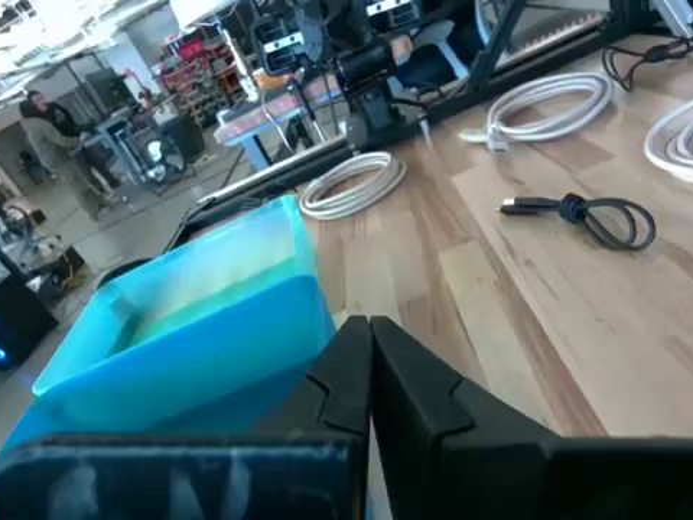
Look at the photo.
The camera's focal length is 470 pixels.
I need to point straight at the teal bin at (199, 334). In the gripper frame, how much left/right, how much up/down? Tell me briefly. You'd move 114 mm to the left and 119 mm down.
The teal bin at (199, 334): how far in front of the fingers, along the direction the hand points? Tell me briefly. Still 225 mm.
